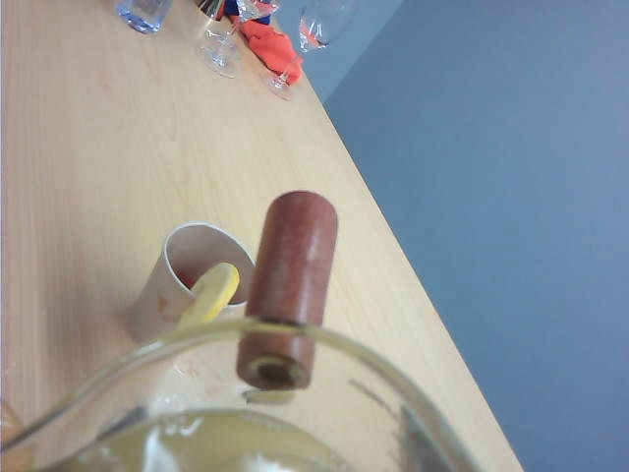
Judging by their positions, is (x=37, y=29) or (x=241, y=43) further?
(x=241, y=43)

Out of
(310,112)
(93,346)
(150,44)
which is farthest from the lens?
(310,112)

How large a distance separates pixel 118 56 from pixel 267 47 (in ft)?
1.167

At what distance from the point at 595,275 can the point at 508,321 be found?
0.319 m

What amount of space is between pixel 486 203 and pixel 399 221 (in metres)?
0.435

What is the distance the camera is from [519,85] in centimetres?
172.7

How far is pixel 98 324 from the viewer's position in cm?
34.5

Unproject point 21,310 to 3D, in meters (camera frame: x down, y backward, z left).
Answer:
(0.053, -0.316, 0.211)

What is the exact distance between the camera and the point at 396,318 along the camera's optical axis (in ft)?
1.997

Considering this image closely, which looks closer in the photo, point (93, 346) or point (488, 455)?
point (93, 346)

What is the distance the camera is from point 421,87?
211.9cm

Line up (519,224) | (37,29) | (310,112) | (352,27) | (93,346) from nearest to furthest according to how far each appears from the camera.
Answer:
(93,346)
(37,29)
(310,112)
(519,224)
(352,27)

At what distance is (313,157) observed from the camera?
75.7 centimetres

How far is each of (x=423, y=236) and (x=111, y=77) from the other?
5.167 feet

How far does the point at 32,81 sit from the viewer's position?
46.5cm

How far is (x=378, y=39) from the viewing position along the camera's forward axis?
241.7 cm

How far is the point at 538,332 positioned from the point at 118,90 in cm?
145.7

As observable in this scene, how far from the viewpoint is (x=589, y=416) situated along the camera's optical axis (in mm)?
1350

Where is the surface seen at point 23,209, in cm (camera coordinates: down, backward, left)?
(-2.0, -36.6, 24.2)

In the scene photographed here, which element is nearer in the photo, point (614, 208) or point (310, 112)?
point (310, 112)

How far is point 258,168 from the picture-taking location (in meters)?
0.629

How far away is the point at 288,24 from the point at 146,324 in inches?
79.78

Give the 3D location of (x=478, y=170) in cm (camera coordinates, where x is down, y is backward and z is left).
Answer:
(-25.6, -179.4, -63.3)
